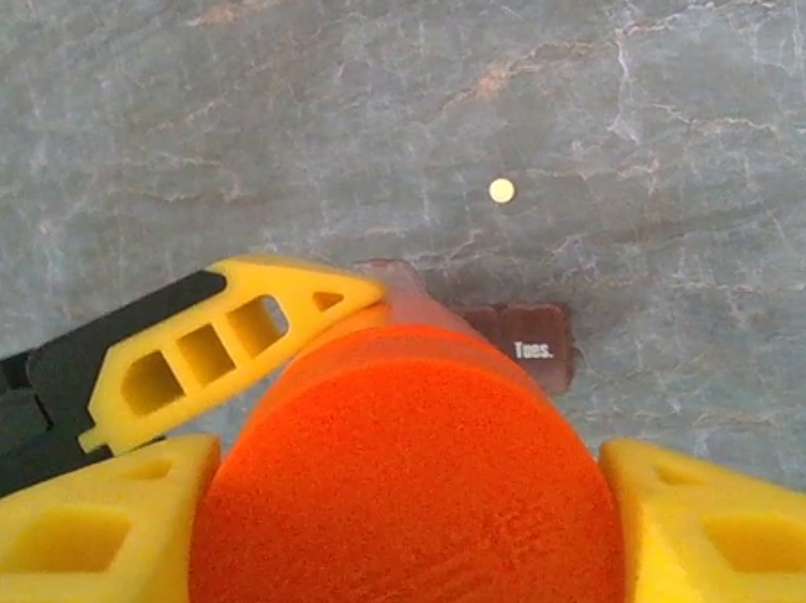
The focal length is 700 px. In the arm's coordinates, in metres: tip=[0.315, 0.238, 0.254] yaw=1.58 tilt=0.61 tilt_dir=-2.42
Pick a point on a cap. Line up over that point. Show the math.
Cap: pixel (409, 505)
Going straight down, the gripper lands at: (421, 473)
Error right in the picture ≈ 0.005 m
Error up in the picture ≈ 0.003 m
Picture right, in the arm's axes = (cos(yaw), sin(yaw)) = (cos(1.58), sin(1.58)) = (-0.009, 1.000)
Picture up, in the arm's axes = (-sin(yaw), cos(yaw)) = (-1.000, -0.009)
Move = error right × picture right + error up × picture up = 0.005 × (-0.009, 1.000) + 0.003 × (-1.000, -0.009) = (-0.003, 0.005) m
Target = tip + move = (0.315, 0.238) + (-0.003, 0.005) = (0.312, 0.243) m
Length of the move = √((-0.003)² + 0.005²) = 0.006 m
Already lined up (within 0.02 m)? 0.006 < 0.02, so yes
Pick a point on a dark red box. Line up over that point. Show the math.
Dark red box: pixel (529, 330)
Going straight down, the gripper lands at: (421, 473)
Error right in the picture ≈ -0.044 m (as if seen from straight overhead; perspective puts the point's pixel right of the landing spot)
Error up in the picture ≈ -0.018 m (as if seen from straight overhead; perspective puts the point's pixel above the landing spot)
Picture right, in the arm's axes = (cos(yaw), sin(yaw)) = (cos(1.58), sin(1.58)) = (-0.009, 1.000)
Picture up, in the arm's axes = (-sin(yaw), cos(yaw)) = (-1.000, -0.009)
Move = error right × picture right + error up × picture up = -0.044 × (-0.009, 1.000) + (-0.018) × (-1.000, -0.009) = (0.018, -0.044) m
Target = tip + move = (0.315, 0.238) + (0.018, -0.044) = (0.333, 0.194) m
Length of the move = √(0.018² + (-0.044)²) = 0.048 m
Already lined up (within 0.02 m)? 0.048 ≥ 0.02, so no
